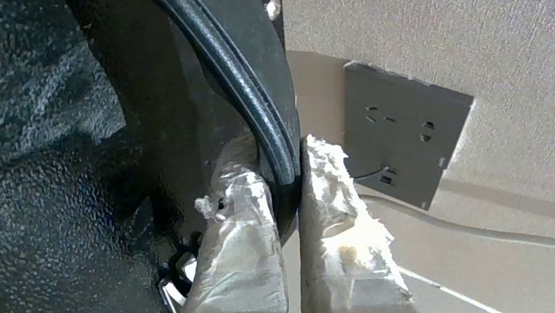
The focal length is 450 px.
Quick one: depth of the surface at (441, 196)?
Close to 406 millimetres.
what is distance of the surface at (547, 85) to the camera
I'd estimate 268 millimetres.
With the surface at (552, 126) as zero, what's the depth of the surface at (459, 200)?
Around 108 millimetres, I think.
